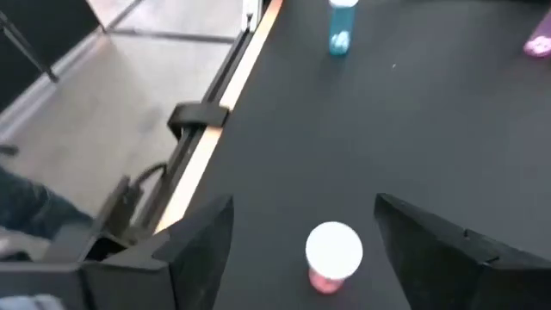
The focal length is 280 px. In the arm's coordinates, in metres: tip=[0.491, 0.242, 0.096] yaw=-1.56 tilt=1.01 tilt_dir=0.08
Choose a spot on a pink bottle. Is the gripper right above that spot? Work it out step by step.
Pink bottle: at (333, 255)
Spot straight below the gripper: (306, 238)
Gap right in the image ≈ 0.012 m
Gap up in the image ≈ -0.008 m
Image right, in the arm's axes = (cos(yaw), sin(yaw)) = (cos(-1.56), sin(-1.56)) = (0.011, -1.000)
Image up, in the arm's axes = (-sin(yaw), cos(yaw)) = (1.000, 0.011)
Move = gap right × image right + gap up × image up = 0.012 × (0.011, -1.000) + (-0.008) × (1.000, 0.011) = (-0.008, -0.012) m
Goal = tip + move = (0.491, 0.242) + (-0.008, -0.012) = (0.483, 0.230) m
Distance to move = √((-0.008)² + (-0.012)²) = 0.014 m
Lined up (within 0.02 m)? 0.014 < 0.02, so yes
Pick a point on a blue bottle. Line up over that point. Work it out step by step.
Blue bottle: at (342, 27)
Spot straight below the gripper: (306, 238)
Gap right in the image ≈ 0.050 m
Gap up in the image ≈ 0.230 m
Image right, in the arm's axes = (cos(yaw), sin(yaw)) = (cos(-1.56), sin(-1.56)) = (0.011, -1.000)
Image up, in the arm's axes = (-sin(yaw), cos(yaw)) = (1.000, 0.011)
Move = gap right × image right + gap up × image up = 0.050 × (0.011, -1.000) + 0.230 × (1.000, 0.011) = (0.231, -0.047) m
Goal = tip + move = (0.491, 0.242) + (0.231, -0.047) = (0.722, 0.195) m
Distance to move = √(0.231² + (-0.047)²) = 0.236 m
Lined up already (within 0.02 m)? 0.236 ≥ 0.02, so no
